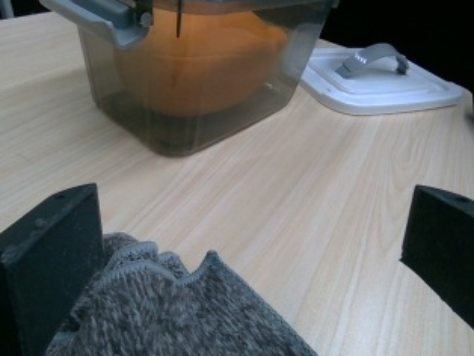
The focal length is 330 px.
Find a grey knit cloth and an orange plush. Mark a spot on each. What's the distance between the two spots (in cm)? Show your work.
Grey knit cloth: pixel (153, 309), depth: about 13.3 cm
Orange plush: pixel (189, 74), depth: about 22.7 cm
Gap in the image plane: about 12.5 cm
Depth gap = 22.7 - 13.3 = 9.4 cm
Distance = sqrt(gap in the image plane^2 + depth gap^2) = sqrt(12.5^2 + 9.4^2) = 15.6 cm
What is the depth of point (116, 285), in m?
0.132
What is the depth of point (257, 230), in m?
0.231
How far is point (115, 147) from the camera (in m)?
0.275
